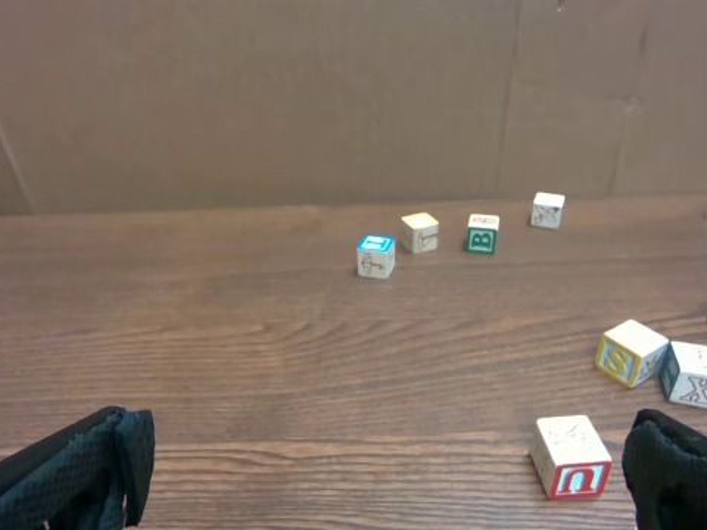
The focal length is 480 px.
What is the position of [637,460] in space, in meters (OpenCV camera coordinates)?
(0.053, 0.037, 0.088)

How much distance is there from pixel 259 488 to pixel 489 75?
481 millimetres

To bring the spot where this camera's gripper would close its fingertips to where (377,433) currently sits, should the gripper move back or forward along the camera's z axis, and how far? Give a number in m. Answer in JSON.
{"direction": "forward", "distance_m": 0.202}

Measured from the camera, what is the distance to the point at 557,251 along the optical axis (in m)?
0.48

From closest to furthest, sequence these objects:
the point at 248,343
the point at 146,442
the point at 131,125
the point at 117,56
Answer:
1. the point at 146,442
2. the point at 248,343
3. the point at 117,56
4. the point at 131,125

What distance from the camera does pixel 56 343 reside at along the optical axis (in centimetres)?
39.2

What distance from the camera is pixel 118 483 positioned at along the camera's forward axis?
88 mm

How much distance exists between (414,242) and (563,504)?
283 mm

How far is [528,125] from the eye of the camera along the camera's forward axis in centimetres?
56.4

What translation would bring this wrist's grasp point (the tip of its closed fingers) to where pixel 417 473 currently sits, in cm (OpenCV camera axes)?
(3.4, 8.5, 17.6)

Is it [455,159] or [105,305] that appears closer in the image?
[105,305]

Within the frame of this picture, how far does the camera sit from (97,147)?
2.016 feet

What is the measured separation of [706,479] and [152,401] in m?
0.33

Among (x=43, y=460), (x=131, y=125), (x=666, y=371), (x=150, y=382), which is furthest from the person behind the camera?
(x=131, y=125)

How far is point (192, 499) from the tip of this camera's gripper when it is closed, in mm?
215

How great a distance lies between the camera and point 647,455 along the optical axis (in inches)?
3.29

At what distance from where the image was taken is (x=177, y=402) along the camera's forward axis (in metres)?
0.33

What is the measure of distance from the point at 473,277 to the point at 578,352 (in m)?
0.12

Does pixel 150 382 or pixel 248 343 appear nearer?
pixel 150 382

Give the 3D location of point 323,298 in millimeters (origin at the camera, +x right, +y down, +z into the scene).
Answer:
(-26, 29, 429)

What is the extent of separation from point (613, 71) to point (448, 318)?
14.41 inches

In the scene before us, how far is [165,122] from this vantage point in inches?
23.26

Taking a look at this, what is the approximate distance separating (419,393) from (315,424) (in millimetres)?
72

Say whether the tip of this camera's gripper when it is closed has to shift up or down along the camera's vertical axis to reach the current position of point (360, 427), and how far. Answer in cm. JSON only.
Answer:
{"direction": "down", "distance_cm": 6.9}

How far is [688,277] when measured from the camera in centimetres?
42.7

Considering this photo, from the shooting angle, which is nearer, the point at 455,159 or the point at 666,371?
the point at 666,371

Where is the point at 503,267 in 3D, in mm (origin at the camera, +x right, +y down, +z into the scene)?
(145, 2, 459)
